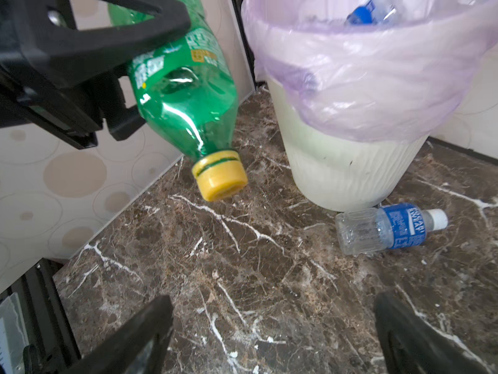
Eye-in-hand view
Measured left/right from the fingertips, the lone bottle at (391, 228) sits 178 millimetres right.
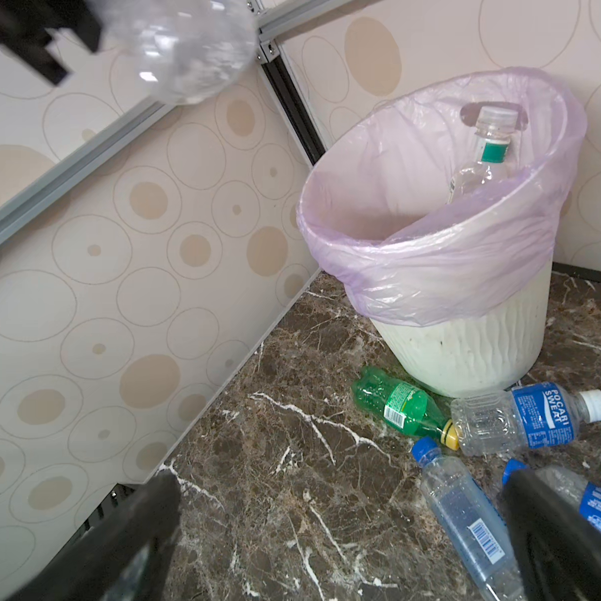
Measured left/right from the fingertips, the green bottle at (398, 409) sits 77 millimetres right.
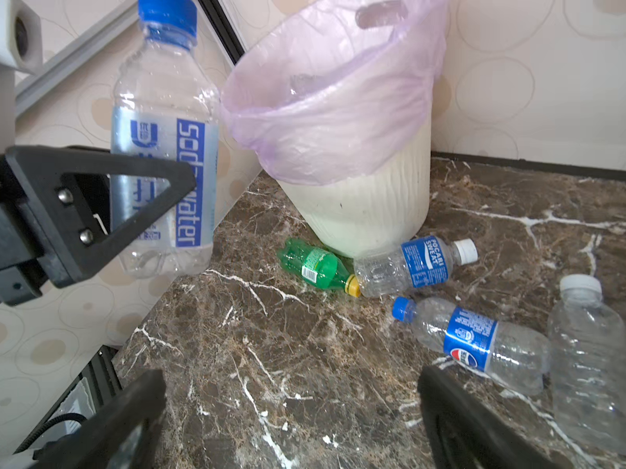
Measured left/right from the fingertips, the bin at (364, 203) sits 99 millimetres right.
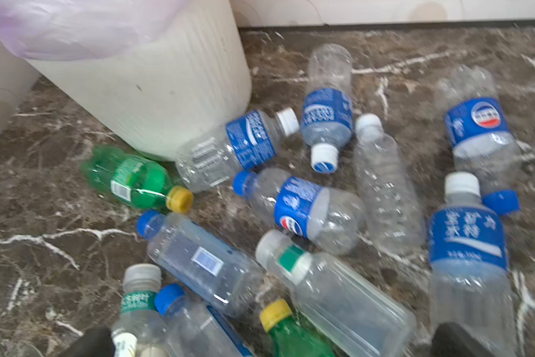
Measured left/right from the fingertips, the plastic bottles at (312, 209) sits 43 millimetres right.
